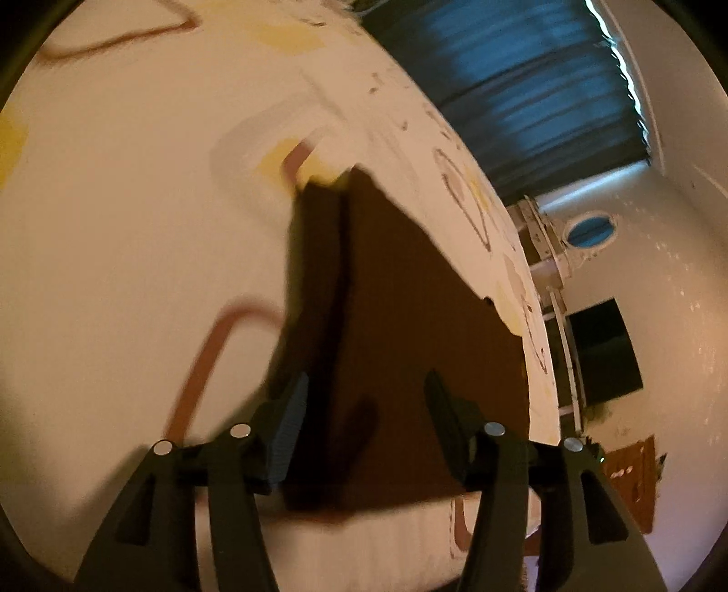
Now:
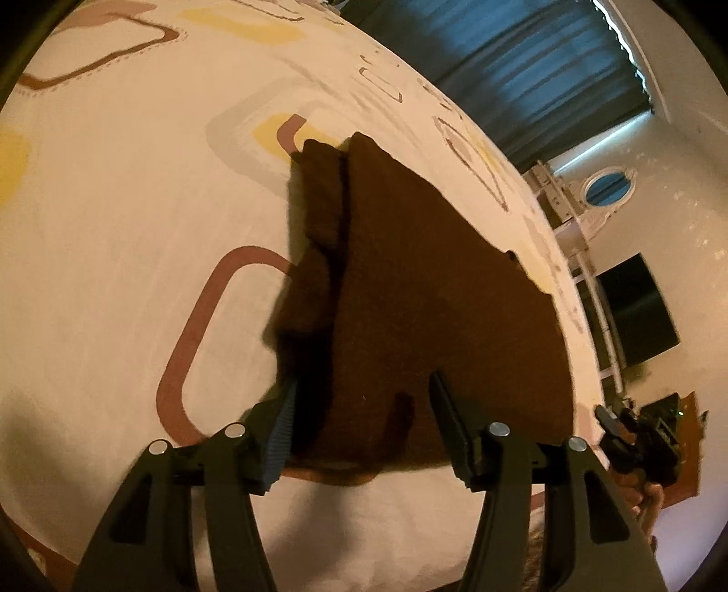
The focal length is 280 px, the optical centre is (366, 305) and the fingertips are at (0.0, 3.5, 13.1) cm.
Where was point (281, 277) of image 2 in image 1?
[278, 335]
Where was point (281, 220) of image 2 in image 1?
[280, 270]
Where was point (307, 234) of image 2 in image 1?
[305, 289]
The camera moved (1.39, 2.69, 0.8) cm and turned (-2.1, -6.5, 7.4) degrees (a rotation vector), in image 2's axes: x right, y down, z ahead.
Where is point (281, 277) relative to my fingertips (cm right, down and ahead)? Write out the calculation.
In image 1: (278, 335)
Lens distortion: small
Without the rotation = (278, 335) rotated by (2.1, 6.5, -7.4) degrees = (316, 333)
Parallax in y = 333 − 277 = 56 px
Pixels from centre = 333 − 305 = 28 px
Depth = (focal length × move down − pixels from centre × move ahead) / parallax = (280 × 2.69 − 28 × 0.8) / 56 = (753.2 − 22.4) / 56 = 730.8 / 56 = 13.0 cm
Right of the camera ≈ -4.1 cm
Down from the camera ≈ -1.4 cm
From the fingertips = (right, down, depth) − fingertips = (-4.1, -1.4, 13.0) − (0.0, 3.5, 13.1) = (-4.1, -4.9, -0.1) cm
Between the fingers? no
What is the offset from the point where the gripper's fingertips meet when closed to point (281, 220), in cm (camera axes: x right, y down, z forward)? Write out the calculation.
In image 1: (280, 270)
Lens distortion: too large to triangulate
Depth by eye ≈ 14.6 cm
Right of the camera ≈ -4.7 cm
Down from the camera ≈ -4.7 cm
From the fingertips = (right, down, depth) − fingertips = (-4.7, -4.7, 14.6) − (0.0, 3.5, 13.1) = (-4.7, -8.2, 1.5) cm
Between the fingers? no
